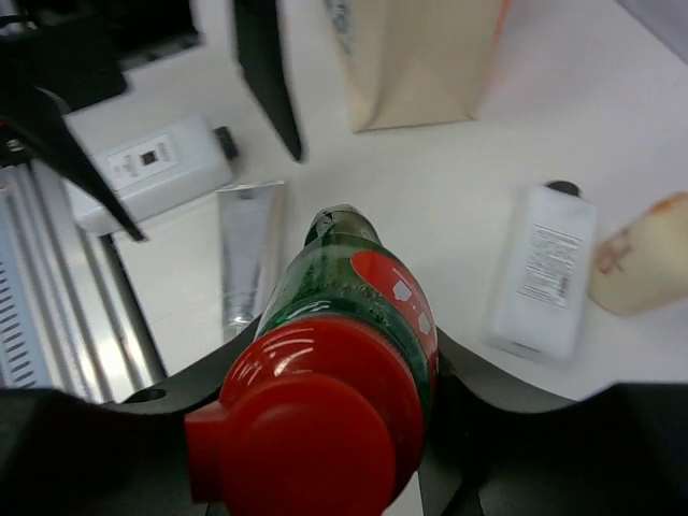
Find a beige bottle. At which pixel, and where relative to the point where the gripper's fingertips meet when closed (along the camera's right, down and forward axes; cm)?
(650, 253), offset (24.0, -2.7, 17.9)

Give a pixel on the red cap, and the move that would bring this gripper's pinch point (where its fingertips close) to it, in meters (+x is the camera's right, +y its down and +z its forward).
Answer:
[313,431], offset (-0.003, 0.004, -0.090)

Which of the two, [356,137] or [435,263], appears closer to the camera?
[435,263]

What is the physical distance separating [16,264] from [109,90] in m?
0.351

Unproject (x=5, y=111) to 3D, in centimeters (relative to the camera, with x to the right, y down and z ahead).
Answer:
(-13.0, -5.7, 15.8)

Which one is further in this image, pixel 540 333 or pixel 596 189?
pixel 596 189

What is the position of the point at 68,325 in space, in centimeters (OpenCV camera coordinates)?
(-28.7, 6.4, 42.7)

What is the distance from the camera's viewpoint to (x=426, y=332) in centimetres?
9.9

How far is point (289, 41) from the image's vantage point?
21.55 inches

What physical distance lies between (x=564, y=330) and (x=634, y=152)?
25.6 cm

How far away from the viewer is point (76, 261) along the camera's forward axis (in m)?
0.451

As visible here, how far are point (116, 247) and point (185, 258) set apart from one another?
0.081m

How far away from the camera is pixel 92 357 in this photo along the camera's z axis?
0.416 m

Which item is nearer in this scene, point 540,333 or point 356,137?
point 540,333

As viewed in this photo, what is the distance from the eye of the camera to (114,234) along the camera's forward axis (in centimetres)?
46.0

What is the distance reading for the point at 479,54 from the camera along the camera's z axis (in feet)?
1.373

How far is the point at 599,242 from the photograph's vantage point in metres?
0.441

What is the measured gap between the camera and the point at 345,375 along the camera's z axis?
0.069m

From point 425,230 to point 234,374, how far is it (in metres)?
0.397
